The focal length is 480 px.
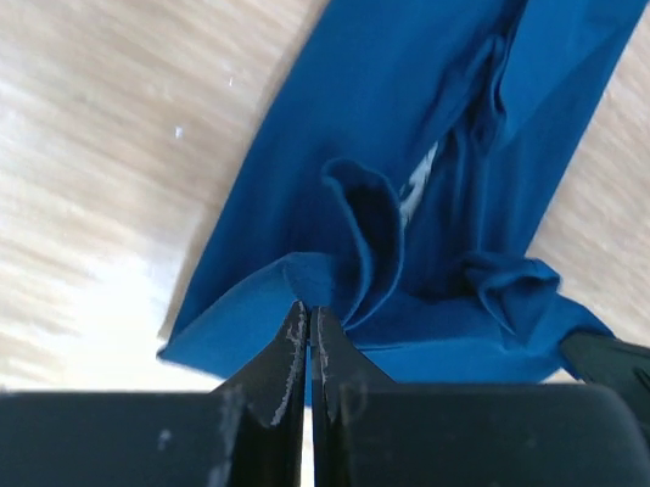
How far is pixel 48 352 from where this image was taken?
9.95 inches

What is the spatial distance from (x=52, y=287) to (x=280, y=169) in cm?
13.4

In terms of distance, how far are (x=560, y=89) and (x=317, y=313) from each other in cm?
24.6

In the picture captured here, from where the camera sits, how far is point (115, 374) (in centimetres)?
26.7

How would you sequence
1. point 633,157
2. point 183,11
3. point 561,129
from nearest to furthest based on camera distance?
point 183,11 < point 561,129 < point 633,157

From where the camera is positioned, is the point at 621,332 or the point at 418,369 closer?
the point at 418,369

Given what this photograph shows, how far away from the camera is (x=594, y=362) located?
0.236 meters

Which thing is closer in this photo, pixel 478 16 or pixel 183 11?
pixel 183 11

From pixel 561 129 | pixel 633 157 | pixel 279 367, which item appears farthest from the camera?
pixel 633 157

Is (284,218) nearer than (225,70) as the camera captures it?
No

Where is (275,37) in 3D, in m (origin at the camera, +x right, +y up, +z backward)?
(-0.025, 0.105, -0.247)

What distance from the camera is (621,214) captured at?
348 mm

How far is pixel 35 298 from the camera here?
0.244m

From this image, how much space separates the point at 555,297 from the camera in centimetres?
24.1

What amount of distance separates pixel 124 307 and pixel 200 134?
0.102m

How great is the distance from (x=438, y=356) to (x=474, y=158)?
0.403 ft

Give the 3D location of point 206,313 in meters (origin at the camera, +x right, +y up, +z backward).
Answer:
(-0.063, -0.037, -0.253)

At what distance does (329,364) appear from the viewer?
0.097 m

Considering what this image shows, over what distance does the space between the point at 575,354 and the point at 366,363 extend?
0.623ft

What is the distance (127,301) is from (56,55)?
0.411ft

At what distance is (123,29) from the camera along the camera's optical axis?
22.6 centimetres

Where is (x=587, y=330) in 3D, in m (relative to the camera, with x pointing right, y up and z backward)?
(0.137, -0.045, -0.247)

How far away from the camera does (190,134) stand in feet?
0.809
